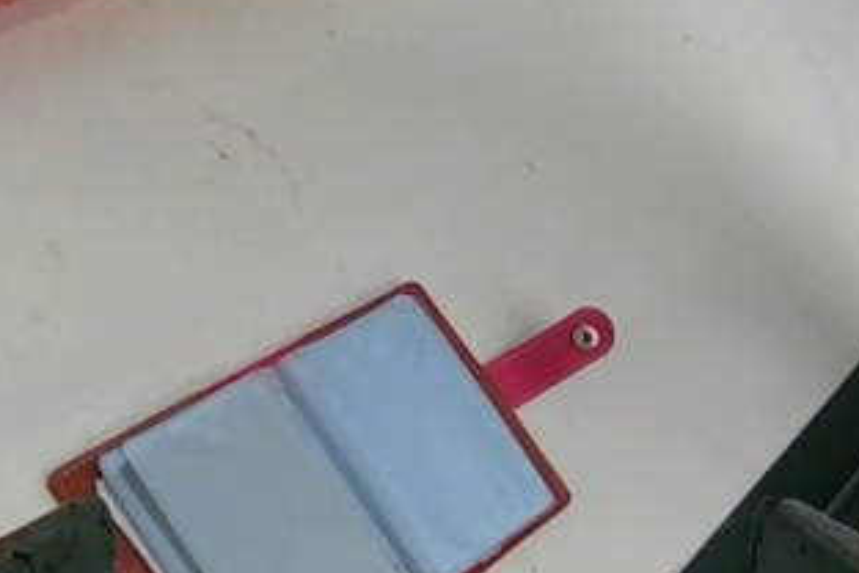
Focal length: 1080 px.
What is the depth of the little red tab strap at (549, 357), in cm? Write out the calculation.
Real size ≈ 5.3 cm
Edges: (496, 390), (609, 322)
Size in pixels = √((609 − 496)² + (390 − 322)²) = 132 px
Distance = focal length × real size / size in pixels = 1080 × 5.3 / 132 = 43.4 cm
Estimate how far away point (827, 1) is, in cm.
64.2
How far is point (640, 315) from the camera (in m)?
0.466
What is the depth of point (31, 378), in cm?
33.1
